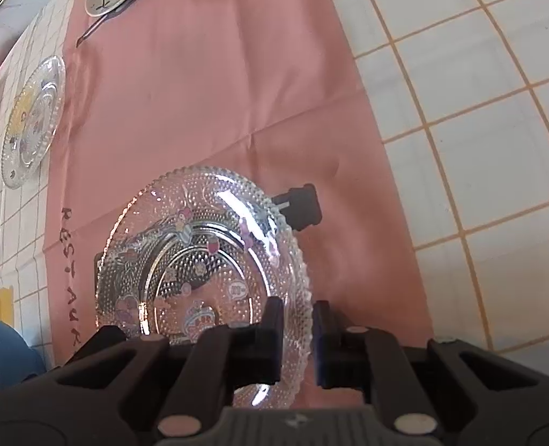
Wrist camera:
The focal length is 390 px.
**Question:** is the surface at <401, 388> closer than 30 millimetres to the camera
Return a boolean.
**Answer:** false

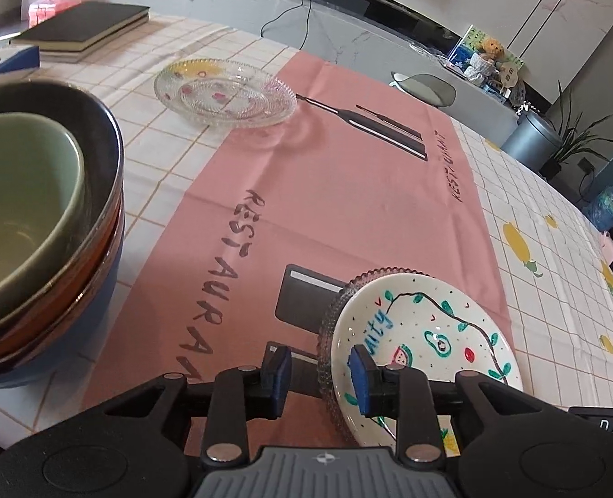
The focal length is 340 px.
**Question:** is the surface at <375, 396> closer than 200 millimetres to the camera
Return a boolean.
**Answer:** true

